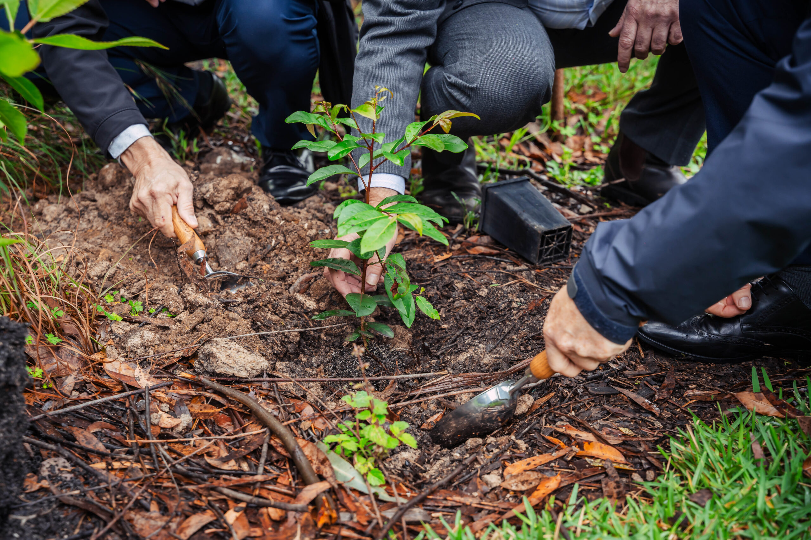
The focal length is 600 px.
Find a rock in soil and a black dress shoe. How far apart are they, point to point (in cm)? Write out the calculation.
Rock in soil: pixel (229, 359), depth ≈ 84.0 cm
Black dress shoe: pixel (451, 183), depth ≈ 129.1 cm
Offset across the image ≈ 46.5 cm
Depth offset = 129.1 - 84.0 = 45.1 cm
Distance = √(offset across the image² + depth offset²) = √(46.5² + 45.1²) = 64.8 cm
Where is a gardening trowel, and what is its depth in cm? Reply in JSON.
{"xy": [487, 407], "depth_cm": 79.7}
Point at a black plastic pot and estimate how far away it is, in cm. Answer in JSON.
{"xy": [525, 221], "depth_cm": 111.1}
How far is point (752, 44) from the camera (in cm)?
84.6
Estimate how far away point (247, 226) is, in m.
1.109
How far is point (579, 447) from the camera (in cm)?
79.3
